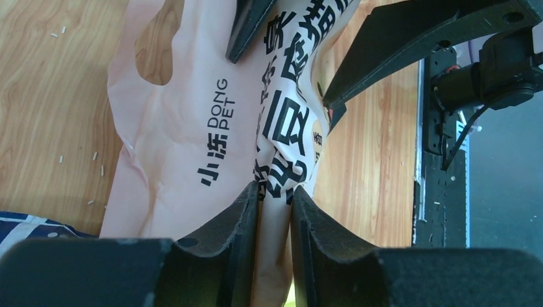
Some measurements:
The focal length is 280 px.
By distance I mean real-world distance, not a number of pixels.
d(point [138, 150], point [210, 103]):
2.1 in.
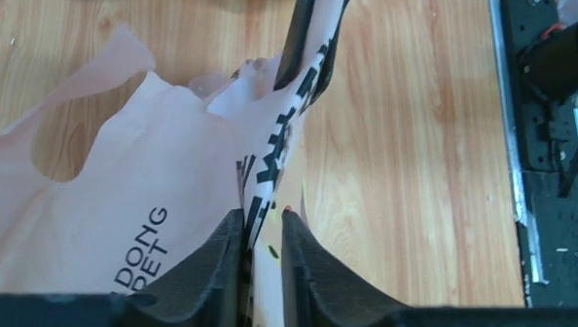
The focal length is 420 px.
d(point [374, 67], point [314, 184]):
5.0 in.
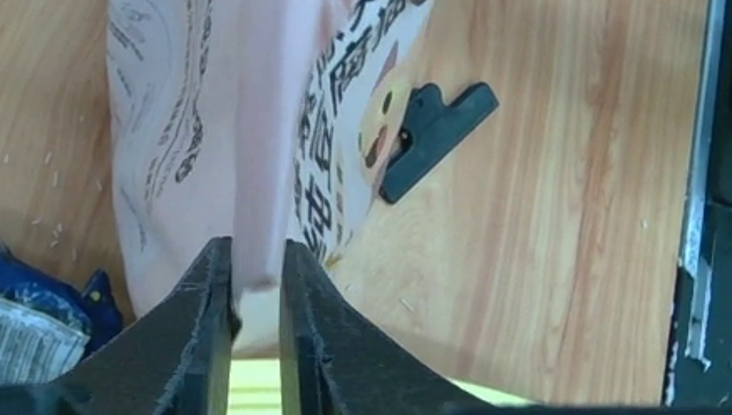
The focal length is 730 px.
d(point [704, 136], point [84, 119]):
16.0 in.
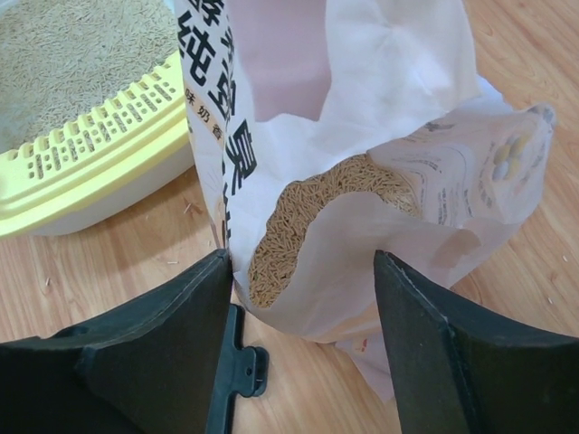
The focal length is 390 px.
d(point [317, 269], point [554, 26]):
16.6 in.
